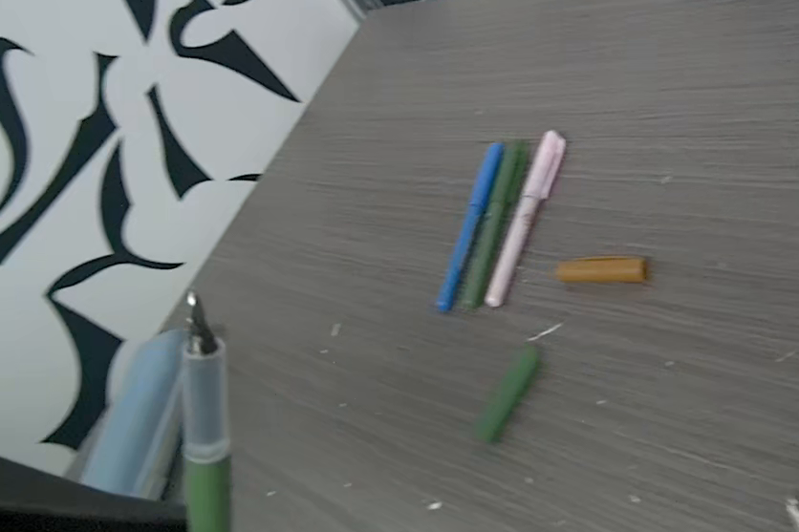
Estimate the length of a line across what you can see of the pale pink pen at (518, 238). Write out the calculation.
Real size ≈ 13.6 cm
Edges: (494, 306), (556, 133)
Size in pixels = √((556 - 494)² + (306 - 133)²) = 184 px
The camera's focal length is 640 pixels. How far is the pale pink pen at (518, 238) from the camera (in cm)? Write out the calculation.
Depth = focal length × real size / size in pixels = 640 × 13.6 / 184 = 47.3 cm
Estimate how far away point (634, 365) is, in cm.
36.2
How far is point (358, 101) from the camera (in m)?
0.688
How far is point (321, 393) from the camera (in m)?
0.476
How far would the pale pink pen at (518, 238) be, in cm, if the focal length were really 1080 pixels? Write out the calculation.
Depth = focal length × real size / size in pixels = 1080 × 13.6 / 184 = 79.8 cm
